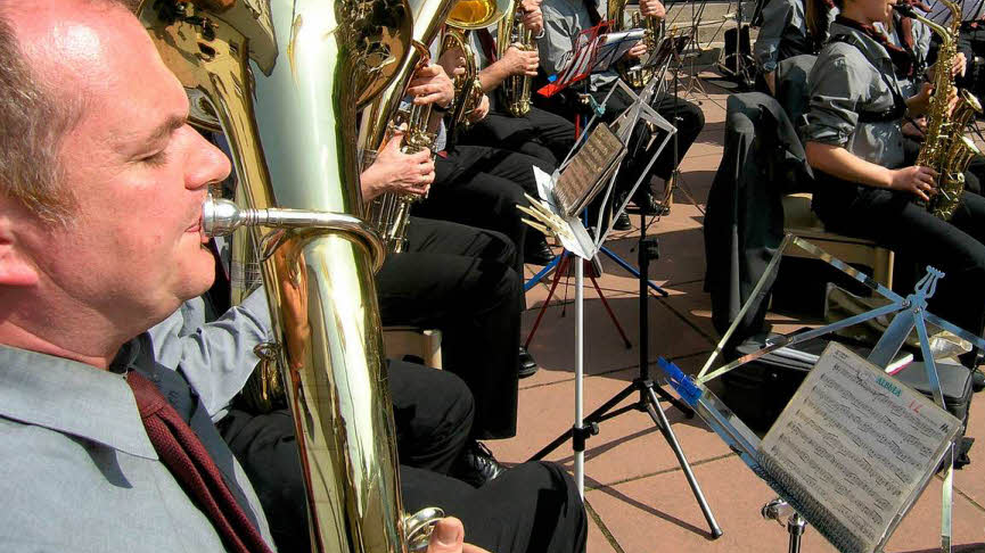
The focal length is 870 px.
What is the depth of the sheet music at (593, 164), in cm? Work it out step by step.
Opposite edges: (617, 135), (558, 208)
Physical size: about 27.0 cm
Size in the image = sqrt((617 - 558)^2 + (208 - 135)^2) = 94 px
Depth = focal length * physical size / size in the image = 870 * 27.0 / 94 = 249.9 cm
